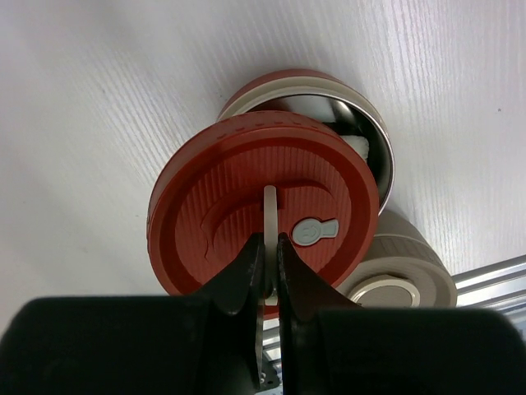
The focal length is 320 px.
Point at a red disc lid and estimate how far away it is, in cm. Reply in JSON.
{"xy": [205, 210], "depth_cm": 14.2}
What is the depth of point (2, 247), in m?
0.273
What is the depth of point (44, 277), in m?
0.294
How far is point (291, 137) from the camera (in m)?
0.134
